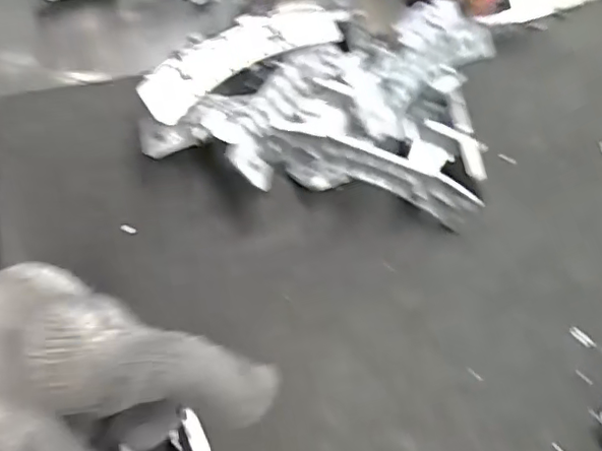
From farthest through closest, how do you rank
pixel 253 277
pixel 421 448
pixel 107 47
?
pixel 107 47 → pixel 253 277 → pixel 421 448

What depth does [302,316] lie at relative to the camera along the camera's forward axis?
1.258 feet

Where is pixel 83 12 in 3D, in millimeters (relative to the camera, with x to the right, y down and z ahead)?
(-196, -192, 547)

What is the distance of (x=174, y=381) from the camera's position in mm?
253

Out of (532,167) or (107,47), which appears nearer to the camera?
(532,167)

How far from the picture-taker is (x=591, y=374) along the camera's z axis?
374mm

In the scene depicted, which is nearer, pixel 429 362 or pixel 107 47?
pixel 429 362

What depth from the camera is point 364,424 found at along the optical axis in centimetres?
34.8

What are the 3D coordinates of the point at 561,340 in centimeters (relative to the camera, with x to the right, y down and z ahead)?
(16.5, 7.3, 38.8)

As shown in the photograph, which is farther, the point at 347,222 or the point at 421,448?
the point at 347,222

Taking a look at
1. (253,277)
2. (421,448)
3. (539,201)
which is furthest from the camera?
(539,201)

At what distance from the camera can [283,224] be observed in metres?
0.425

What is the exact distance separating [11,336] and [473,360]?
25.9 centimetres

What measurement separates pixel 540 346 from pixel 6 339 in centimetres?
30.4

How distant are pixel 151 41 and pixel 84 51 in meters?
0.056

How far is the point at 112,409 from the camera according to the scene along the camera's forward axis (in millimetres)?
260

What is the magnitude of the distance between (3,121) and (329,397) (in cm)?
32.5

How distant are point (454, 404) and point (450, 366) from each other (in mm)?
23

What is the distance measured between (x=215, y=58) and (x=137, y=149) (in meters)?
0.090

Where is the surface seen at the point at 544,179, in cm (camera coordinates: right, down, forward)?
(18.4, -3.5, 46.4)

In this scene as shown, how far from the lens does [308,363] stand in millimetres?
365

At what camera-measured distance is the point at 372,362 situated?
1.212 ft

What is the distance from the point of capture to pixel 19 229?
0.427 metres
